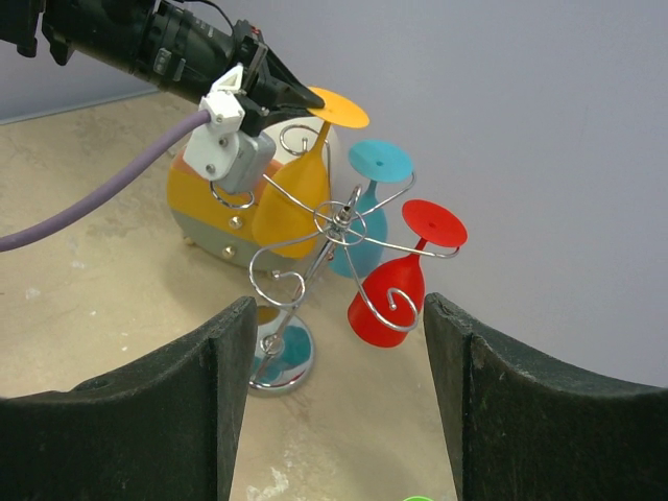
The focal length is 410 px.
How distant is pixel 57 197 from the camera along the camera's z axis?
2.195 ft

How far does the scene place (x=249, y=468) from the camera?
54.1 cm

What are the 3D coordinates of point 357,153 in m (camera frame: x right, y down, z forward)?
(0.019, -0.115, 0.462)

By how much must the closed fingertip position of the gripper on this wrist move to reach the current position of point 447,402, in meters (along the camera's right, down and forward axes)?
(0.032, 0.026, -0.032)

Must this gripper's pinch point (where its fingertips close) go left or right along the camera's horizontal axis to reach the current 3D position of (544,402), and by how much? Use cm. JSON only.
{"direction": "right", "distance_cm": 3.2}

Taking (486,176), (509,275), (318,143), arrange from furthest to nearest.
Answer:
(509,275), (486,176), (318,143)

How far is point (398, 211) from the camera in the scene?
789mm

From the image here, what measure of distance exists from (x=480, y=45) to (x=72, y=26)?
0.51 m

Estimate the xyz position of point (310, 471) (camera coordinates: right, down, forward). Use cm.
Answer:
(-4.2, 29.9, 56.5)

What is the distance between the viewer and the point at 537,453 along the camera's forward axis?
65mm

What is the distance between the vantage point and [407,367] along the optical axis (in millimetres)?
719

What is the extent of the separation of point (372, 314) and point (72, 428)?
441 millimetres

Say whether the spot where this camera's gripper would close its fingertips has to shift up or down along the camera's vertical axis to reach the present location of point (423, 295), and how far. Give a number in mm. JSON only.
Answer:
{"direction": "down", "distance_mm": 31}

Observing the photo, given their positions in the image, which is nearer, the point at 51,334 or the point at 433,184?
the point at 51,334

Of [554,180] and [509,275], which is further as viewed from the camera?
[509,275]

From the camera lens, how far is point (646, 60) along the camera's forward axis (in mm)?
462

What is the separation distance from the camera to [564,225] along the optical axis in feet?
1.98

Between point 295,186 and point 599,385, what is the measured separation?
0.39m

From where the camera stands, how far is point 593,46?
0.49m

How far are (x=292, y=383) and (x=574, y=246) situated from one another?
18.42 inches

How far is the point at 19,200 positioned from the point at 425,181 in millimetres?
666

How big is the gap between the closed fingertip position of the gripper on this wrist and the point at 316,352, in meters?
0.55

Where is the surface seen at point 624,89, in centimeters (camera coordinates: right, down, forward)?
(34.1, -20.1, 48.6)

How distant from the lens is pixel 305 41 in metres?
0.75

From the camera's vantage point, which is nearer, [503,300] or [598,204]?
[598,204]

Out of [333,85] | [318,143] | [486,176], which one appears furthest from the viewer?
[333,85]

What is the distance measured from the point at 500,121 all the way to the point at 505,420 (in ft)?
1.98
